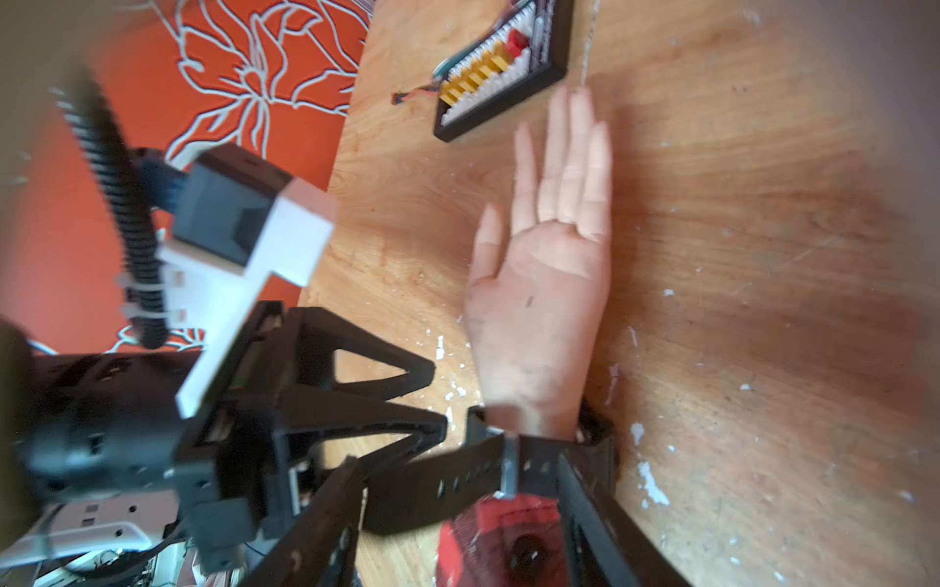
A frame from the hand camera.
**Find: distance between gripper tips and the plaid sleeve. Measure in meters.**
0.060 metres

